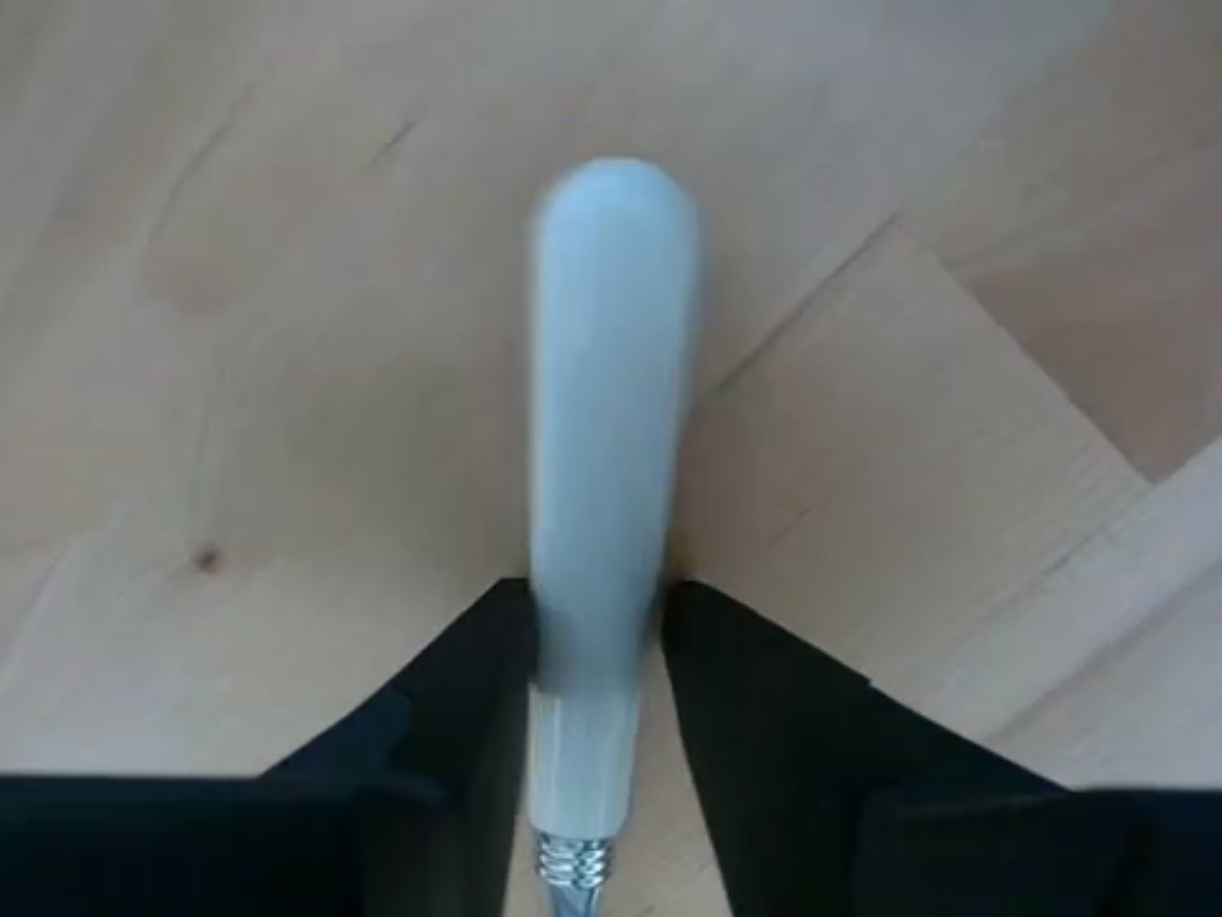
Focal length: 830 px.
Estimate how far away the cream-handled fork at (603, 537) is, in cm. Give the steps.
Physical size: about 1.7 cm
Edge pixels: (531, 536), (666, 538)
Size in pixels = sqrt((666 - 531)^2 + (538 - 536)^2) = 135 px
Distance = focal length * physical size / size in pixels = 830 * 1.7 / 135 = 10.5 cm
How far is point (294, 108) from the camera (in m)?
0.099
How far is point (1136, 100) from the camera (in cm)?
8.9
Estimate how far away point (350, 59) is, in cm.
9.7
